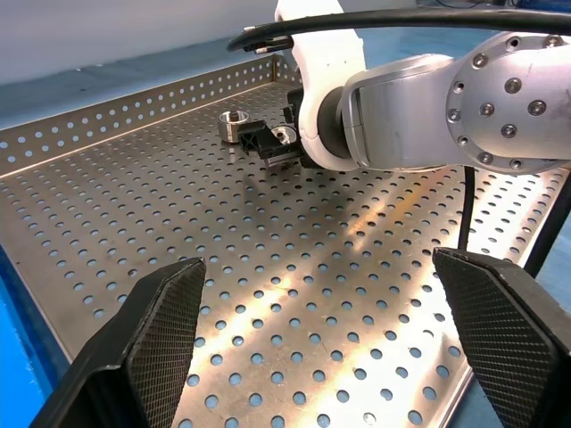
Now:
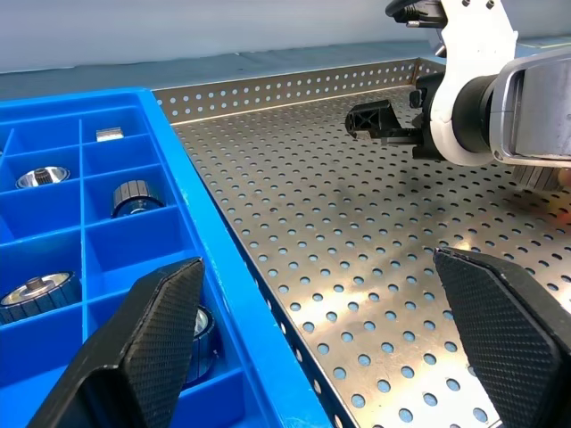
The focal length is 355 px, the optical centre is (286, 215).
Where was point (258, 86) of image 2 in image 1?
[102, 109]
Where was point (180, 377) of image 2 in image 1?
on the gripper
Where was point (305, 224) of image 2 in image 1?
hidden
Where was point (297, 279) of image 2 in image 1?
hidden
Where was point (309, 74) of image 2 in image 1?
[161, 85]
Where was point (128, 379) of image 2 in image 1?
on the gripper
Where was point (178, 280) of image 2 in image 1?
on the gripper
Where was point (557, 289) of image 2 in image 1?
hidden
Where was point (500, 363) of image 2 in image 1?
on the gripper
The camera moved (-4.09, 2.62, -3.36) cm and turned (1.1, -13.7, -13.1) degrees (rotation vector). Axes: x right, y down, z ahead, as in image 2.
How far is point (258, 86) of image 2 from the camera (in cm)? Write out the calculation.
In image 1: (102, 109)
Lens distortion: small
Without the rotation = (102, 109) rotated by (-1.1, 13.7, 13.1) degrees = (224, 98)
Disparity in x = 224 - 258 = -34 px
Pixels from centre = 224 - 286 = -62 px
Depth = (focal length * move right - pixels from centre * move ahead) / disparity = (355 * (-4.09) - (-62) * (-3.36)) / (-34) = (-1451.95 - 208.32) / (-34) = -1660.27 / (-34) = 48.8 cm
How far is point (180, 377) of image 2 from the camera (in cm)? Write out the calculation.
In image 1: it moves with the camera, so can't triangulate
Estimated depth ~ 8.2 cm
